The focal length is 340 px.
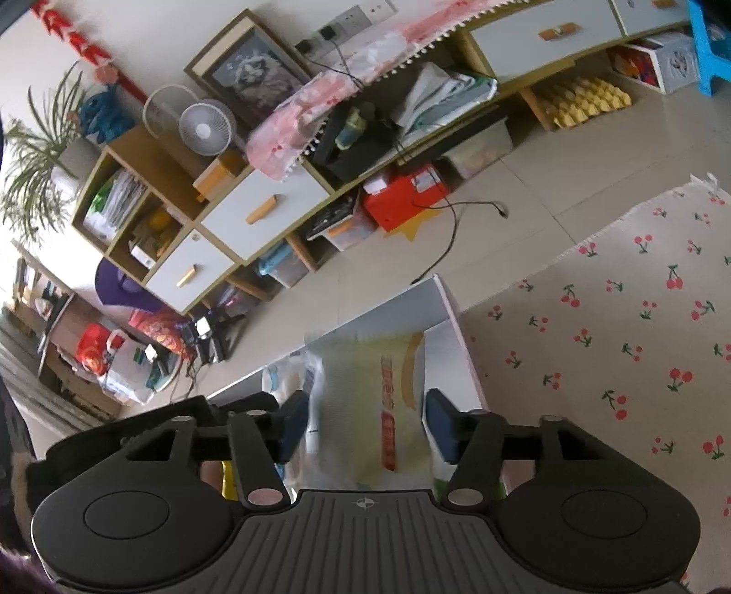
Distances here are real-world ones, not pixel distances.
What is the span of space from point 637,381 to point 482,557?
0.162 m

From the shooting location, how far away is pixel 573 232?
586 millimetres

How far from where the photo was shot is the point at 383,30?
750 mm

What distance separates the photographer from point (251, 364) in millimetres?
1057

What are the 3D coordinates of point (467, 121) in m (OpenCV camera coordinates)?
(0.257, -0.496, 0.744)

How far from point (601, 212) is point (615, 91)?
52.9cm

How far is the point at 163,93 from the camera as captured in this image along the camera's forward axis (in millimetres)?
774

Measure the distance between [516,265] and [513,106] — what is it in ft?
1.735

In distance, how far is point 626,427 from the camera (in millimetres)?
131

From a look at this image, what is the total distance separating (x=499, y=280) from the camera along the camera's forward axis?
646mm

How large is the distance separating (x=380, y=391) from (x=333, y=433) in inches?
0.94

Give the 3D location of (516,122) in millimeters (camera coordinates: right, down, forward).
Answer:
(460, -594, 856)

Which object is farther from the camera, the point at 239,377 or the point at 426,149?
the point at 239,377

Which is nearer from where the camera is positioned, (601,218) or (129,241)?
(601,218)

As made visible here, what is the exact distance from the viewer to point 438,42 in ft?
1.934

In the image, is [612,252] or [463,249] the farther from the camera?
[463,249]

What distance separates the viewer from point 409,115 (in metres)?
0.751

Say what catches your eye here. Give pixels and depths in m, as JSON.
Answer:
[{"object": "cherry-print cloth", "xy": [616, 343], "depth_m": 0.158}]
